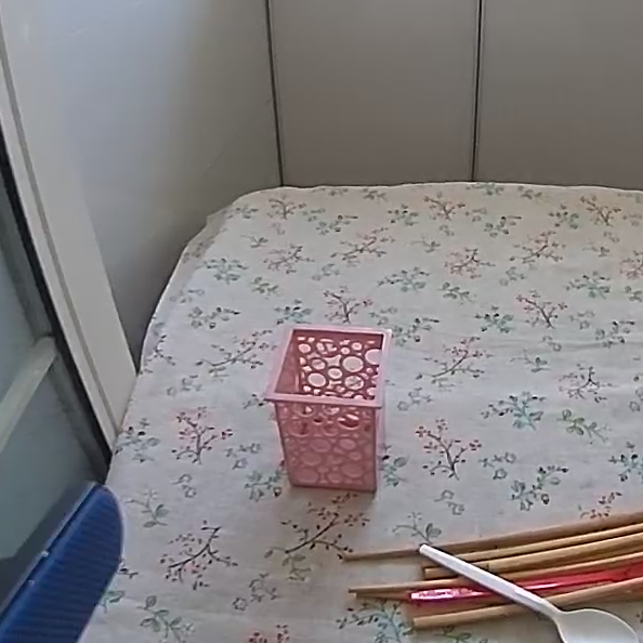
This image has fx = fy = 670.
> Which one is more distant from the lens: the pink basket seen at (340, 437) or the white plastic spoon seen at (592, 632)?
The pink basket
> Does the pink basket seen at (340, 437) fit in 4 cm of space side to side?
No
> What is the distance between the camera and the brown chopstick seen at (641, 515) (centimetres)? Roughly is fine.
45 cm
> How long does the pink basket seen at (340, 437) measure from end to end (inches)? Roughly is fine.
5 in
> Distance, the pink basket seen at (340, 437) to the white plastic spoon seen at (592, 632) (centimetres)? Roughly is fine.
21 cm
